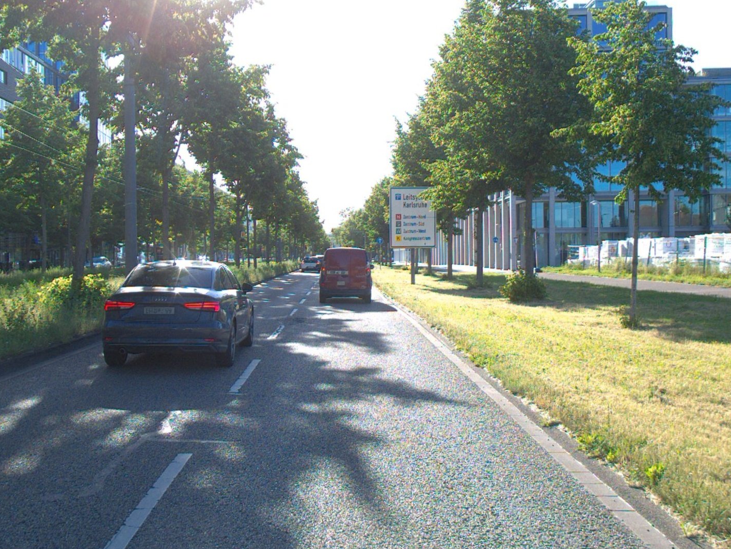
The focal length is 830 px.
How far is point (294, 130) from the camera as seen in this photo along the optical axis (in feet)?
156

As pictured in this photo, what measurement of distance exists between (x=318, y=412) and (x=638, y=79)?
42.2 ft

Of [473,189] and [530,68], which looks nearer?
[530,68]

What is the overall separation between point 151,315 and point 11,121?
133 feet

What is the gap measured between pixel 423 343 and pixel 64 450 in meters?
8.59

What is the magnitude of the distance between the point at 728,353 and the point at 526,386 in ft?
17.7

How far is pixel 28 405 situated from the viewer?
8427 millimetres

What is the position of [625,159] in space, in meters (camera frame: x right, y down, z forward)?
(5.70, -2.40, 18.27)

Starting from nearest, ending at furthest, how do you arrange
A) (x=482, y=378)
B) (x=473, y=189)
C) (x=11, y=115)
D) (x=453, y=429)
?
1. (x=453, y=429)
2. (x=482, y=378)
3. (x=473, y=189)
4. (x=11, y=115)

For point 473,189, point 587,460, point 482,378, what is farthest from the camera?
point 473,189

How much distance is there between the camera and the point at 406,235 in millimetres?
42959

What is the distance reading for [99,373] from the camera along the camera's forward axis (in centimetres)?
1061

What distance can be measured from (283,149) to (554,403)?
39953 mm

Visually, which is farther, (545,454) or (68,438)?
(68,438)

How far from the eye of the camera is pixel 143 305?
10002 millimetres

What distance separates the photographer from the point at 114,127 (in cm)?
2729

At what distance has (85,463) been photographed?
5.95m

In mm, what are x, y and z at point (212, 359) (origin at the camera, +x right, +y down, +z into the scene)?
(-1941, 1023, 10572)

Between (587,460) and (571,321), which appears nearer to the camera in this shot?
(587,460)

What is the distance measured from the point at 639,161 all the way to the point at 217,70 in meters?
14.5

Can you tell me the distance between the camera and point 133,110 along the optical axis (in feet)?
73.5

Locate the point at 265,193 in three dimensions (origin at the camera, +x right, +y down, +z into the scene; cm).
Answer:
(-673, -517, 5556)

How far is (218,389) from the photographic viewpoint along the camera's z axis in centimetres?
945
